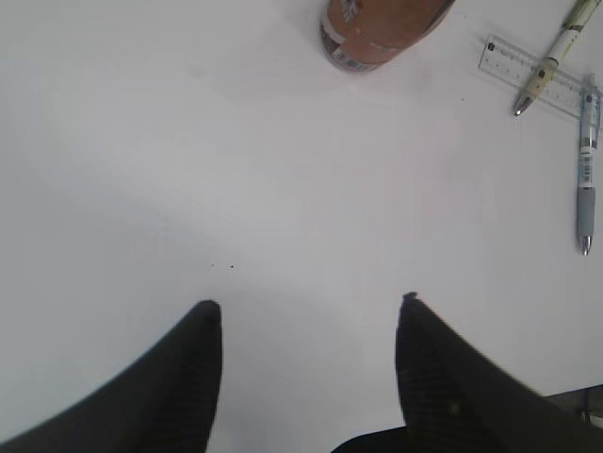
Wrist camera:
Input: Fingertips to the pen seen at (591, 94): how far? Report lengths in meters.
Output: 0.370 m.
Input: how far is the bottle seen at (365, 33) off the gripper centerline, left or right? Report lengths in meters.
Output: Right 0.033 m.
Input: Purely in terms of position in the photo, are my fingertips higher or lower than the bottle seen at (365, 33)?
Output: Lower.
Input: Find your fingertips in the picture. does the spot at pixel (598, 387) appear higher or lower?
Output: Lower.
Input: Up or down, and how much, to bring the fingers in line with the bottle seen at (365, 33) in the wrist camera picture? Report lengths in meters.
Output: Up 0.072 m.
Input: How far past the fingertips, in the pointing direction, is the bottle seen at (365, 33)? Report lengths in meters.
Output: 0.182 m.
